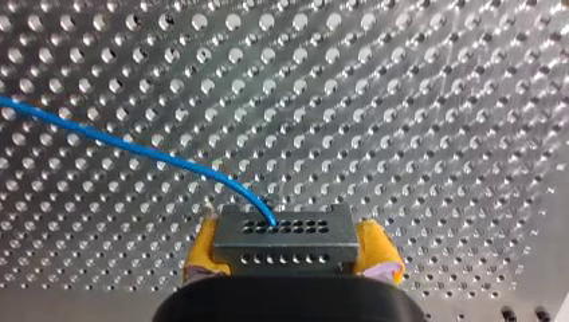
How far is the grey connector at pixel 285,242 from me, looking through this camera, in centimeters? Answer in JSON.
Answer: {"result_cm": 11.5}
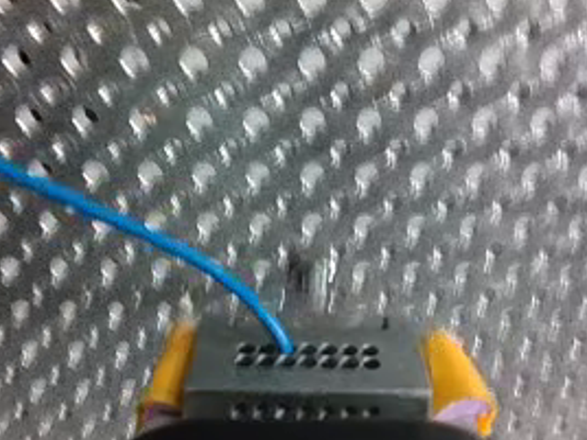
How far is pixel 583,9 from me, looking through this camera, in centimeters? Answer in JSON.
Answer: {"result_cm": 21.4}
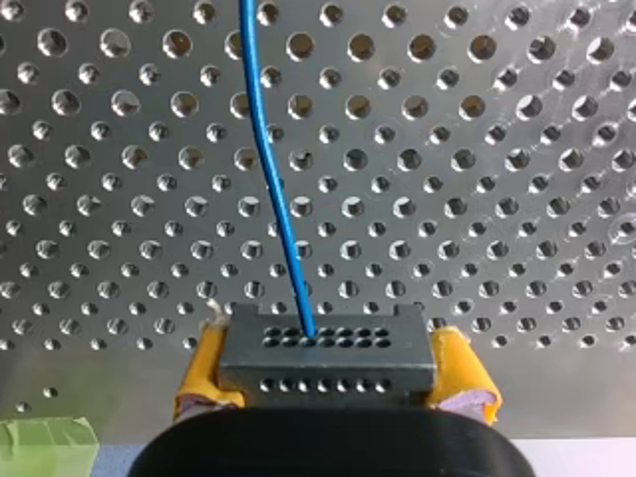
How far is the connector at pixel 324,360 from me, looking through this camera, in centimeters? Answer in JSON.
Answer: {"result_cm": 11.5}
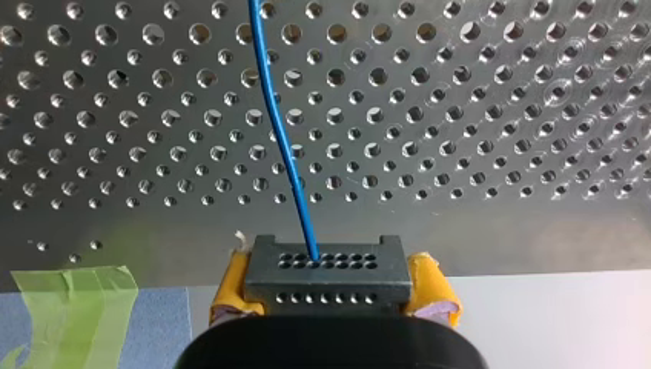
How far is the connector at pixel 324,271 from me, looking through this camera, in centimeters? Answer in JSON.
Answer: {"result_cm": 11.7}
